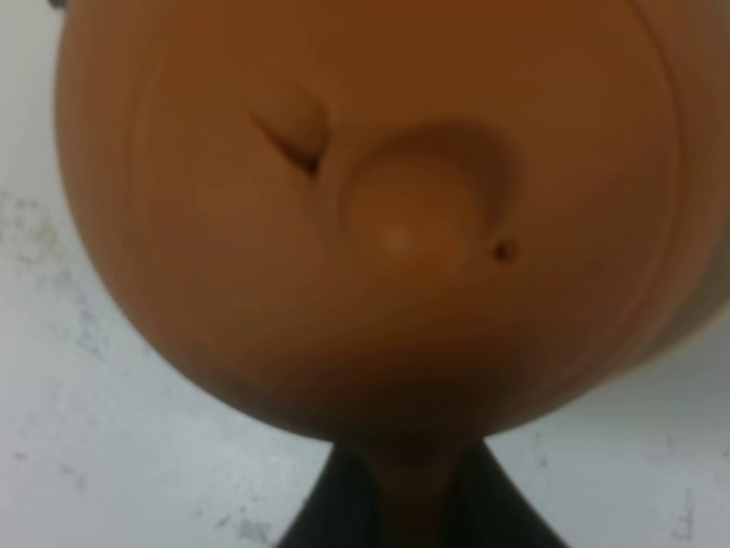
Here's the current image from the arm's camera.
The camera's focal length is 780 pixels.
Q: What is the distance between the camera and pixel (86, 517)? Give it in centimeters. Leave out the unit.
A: 17.7
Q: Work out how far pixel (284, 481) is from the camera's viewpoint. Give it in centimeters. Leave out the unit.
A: 16.6
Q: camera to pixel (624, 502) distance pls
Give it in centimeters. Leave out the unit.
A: 15.2
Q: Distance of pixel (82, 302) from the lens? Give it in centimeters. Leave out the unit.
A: 16.8
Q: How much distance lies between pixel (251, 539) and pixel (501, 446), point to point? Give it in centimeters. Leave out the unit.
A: 5.8
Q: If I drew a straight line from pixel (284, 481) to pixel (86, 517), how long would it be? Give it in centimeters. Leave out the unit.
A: 4.8
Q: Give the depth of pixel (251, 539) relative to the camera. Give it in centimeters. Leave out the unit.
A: 16.9
